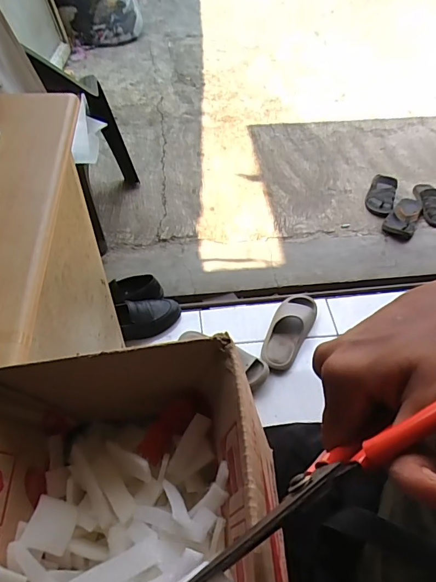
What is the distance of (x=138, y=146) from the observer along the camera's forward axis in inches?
70.15

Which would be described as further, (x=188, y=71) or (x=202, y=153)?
(x=188, y=71)

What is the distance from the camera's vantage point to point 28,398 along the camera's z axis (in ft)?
0.91

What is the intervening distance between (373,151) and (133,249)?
1.20 meters

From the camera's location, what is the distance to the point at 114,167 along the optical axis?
1.74m

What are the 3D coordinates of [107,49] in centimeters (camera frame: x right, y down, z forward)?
(-62.8, -137.2, 237.4)

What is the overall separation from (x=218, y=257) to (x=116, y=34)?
1772 mm

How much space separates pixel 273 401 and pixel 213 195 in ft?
2.79

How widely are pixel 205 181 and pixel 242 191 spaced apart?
0.15 meters

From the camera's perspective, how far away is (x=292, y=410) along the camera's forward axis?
1.08 m

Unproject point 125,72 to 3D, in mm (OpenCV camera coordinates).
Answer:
(-486, -1144, 2188)

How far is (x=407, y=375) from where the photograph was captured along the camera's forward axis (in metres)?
0.19

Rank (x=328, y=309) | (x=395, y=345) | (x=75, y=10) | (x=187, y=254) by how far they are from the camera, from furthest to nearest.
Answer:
(x=75, y=10)
(x=187, y=254)
(x=328, y=309)
(x=395, y=345)

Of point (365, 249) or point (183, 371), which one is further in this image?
point (365, 249)

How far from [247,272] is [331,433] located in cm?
115.2

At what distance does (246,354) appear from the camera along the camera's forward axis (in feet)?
3.63

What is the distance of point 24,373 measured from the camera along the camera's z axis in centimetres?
26.0

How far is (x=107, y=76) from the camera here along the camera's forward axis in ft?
7.04

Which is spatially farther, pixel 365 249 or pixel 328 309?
pixel 365 249

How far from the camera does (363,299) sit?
4.229 ft

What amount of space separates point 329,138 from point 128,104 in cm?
96.7

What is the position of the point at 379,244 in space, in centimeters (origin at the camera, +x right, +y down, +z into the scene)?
(56.1, -16.3, 145.2)

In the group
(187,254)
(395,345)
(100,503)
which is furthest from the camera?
(187,254)
